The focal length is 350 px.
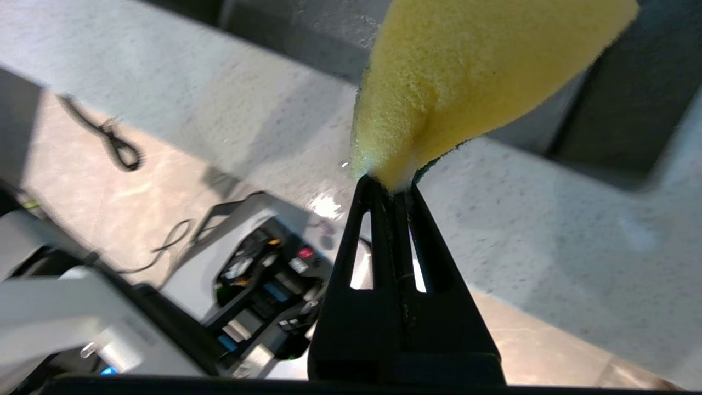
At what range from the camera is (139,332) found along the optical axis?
0.34m

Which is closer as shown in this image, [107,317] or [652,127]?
[652,127]

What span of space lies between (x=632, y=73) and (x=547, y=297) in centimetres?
21.4

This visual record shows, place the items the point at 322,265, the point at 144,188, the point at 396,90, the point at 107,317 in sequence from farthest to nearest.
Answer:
the point at 144,188, the point at 322,265, the point at 107,317, the point at 396,90

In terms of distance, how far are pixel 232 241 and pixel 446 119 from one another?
3.541ft

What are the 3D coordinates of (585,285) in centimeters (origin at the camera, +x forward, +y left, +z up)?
(24.5, -16.2, -5.9)

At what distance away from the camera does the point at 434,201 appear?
0.26m

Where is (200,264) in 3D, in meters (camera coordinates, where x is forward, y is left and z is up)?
(1.151, 0.503, -0.206)

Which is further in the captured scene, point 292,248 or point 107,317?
point 292,248

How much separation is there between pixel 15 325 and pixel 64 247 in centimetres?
14.7

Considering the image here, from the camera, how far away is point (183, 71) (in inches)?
11.37

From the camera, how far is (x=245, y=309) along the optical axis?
1.03m

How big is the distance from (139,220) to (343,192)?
1678 mm

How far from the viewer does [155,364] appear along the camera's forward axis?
1.053 feet

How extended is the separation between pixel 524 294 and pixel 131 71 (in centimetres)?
36.4

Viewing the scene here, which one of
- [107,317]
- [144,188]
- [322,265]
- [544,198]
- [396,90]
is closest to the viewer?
[396,90]

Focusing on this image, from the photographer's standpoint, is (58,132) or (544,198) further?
(58,132)

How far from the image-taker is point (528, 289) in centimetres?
25.4

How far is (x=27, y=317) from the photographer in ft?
0.85

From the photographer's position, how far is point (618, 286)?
24.0cm

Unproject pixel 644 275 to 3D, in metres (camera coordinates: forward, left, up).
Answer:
(0.235, -0.195, -0.049)

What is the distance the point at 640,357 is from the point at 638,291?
47mm

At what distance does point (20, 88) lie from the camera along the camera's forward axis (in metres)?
1.74
